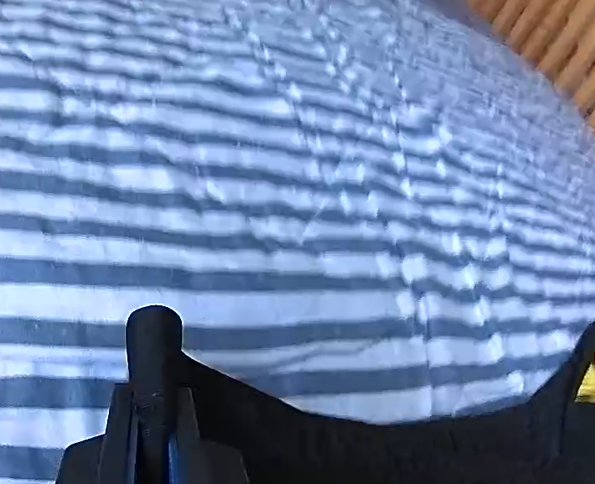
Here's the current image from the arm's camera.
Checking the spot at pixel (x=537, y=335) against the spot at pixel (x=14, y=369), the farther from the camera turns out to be the spot at pixel (x=537, y=335).
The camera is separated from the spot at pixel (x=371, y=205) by 26.7 cm.
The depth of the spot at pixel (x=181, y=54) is 27.9 cm.
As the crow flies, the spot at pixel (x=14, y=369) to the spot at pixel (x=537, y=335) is 27.3 cm.
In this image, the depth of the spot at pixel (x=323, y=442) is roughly 16.4 cm.
